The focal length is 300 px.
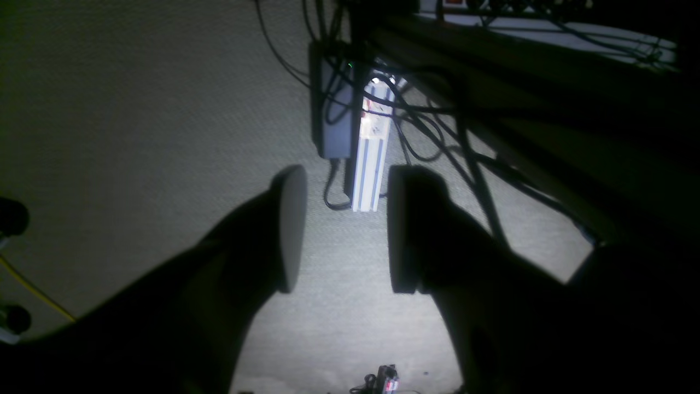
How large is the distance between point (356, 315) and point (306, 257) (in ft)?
0.975

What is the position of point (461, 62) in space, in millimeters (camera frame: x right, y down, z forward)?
(87, -114, 245)

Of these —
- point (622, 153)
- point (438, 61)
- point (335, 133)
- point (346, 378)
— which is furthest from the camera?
point (346, 378)

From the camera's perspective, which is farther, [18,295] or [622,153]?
[18,295]

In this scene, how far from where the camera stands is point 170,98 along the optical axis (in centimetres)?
58.5

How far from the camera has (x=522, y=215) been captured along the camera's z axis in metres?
0.860

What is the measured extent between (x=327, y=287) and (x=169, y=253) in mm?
439

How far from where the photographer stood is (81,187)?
66.9cm

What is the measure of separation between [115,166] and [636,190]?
0.834m

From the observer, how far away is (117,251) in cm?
77.0

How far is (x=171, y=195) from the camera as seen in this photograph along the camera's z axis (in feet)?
2.285

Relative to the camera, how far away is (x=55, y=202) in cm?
68.2

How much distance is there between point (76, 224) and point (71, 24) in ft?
1.506

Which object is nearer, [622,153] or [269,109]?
[622,153]

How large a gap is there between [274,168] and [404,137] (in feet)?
1.017

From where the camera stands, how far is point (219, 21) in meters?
0.527

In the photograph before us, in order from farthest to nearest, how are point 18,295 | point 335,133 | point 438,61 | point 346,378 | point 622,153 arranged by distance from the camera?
1. point 346,378
2. point 18,295
3. point 335,133
4. point 438,61
5. point 622,153

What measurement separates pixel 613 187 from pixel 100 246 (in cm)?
100.3

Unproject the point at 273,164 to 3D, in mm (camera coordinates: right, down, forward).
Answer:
(-189, -80, 678)

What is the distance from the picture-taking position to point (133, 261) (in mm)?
791

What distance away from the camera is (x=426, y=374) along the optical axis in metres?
1.202

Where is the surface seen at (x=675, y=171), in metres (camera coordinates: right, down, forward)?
(0.120, -0.011, 0.110)

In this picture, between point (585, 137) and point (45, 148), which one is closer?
point (585, 137)
